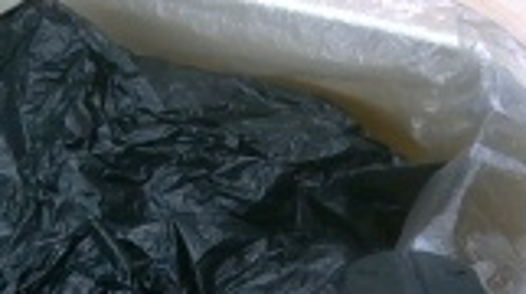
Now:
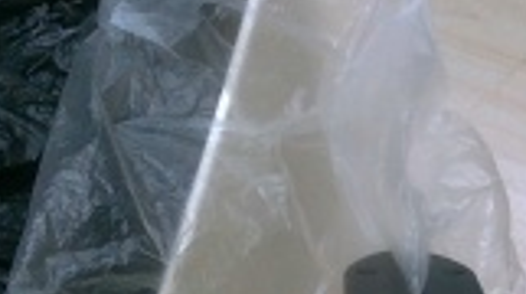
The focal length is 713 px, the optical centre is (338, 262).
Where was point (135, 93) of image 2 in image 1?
out of view
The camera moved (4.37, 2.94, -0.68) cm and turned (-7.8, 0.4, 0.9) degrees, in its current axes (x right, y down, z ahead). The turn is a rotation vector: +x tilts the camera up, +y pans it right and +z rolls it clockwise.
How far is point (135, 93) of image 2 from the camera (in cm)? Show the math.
In image 1: out of view, so can't triangulate
Depth ≈ 11.2 cm
